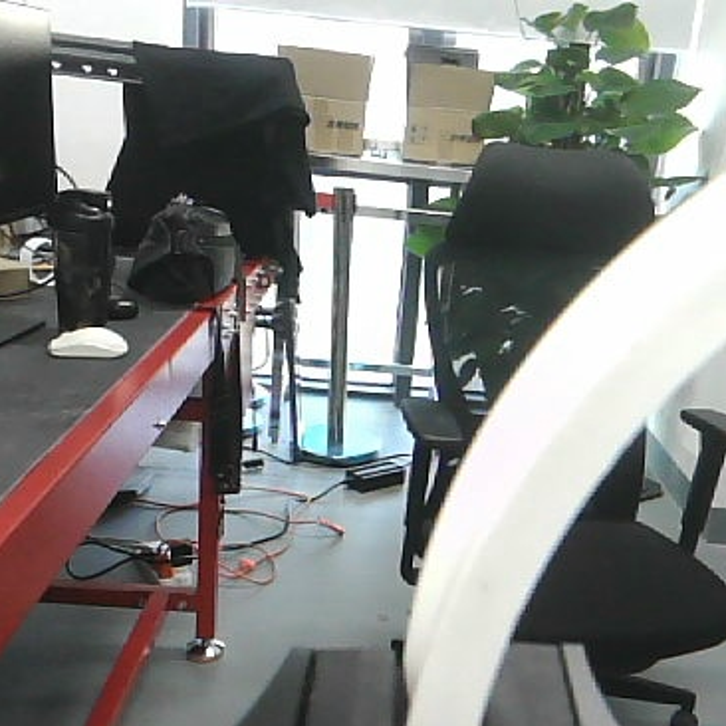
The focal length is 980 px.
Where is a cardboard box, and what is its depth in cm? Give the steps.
Pixel: (332, 78)
Edge pixels: (315, 152), (326, 51)
Apparent size = √((326 − 315)² + (152 − 51)²) = 102 px
Real size ≈ 28.2 cm
Depth = focal length × real size / apparent size = 980 × 28.2 / 102 = 270.9 cm
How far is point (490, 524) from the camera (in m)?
0.083
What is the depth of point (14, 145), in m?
1.504
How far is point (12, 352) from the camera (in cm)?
138.0
